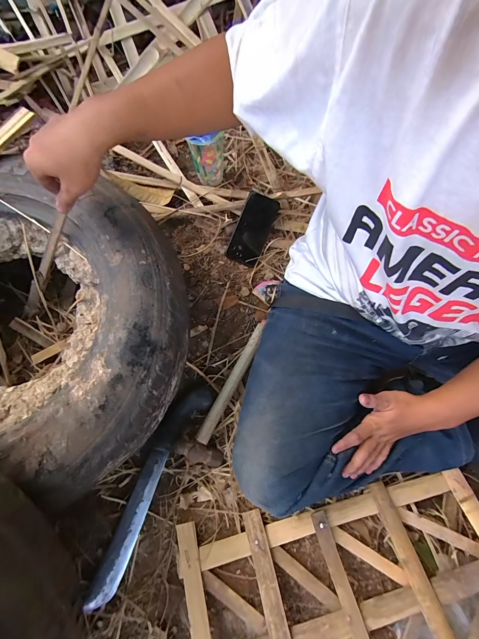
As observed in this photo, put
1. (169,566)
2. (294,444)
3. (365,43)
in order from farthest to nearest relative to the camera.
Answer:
(169,566) → (294,444) → (365,43)

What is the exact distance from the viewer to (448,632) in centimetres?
40.6

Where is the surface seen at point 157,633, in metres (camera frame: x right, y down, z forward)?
(-0.134, 0.511, 0.453)

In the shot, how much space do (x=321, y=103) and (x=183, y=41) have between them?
678mm

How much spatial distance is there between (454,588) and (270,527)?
0.294 metres

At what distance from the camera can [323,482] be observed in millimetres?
393

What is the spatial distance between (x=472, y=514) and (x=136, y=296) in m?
0.666

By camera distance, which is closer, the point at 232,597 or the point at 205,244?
the point at 232,597

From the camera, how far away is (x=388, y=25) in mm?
162

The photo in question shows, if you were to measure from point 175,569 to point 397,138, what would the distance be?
0.657 m

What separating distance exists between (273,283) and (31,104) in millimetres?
767

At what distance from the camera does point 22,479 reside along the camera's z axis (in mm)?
332

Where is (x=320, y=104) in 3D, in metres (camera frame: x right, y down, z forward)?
(0.066, -0.177, 0.229)

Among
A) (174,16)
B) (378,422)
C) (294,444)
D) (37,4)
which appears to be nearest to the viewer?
(294,444)

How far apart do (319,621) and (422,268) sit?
1.783ft

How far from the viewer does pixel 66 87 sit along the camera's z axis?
738 millimetres

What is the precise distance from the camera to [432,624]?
0.415 meters

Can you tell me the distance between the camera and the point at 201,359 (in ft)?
1.899

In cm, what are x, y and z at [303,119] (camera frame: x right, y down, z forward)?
(5.7, -17.8, 24.8)

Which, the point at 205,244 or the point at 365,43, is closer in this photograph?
the point at 365,43

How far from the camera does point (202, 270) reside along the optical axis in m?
0.634

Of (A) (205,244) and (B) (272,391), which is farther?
(A) (205,244)

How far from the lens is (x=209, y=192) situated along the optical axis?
0.657 meters
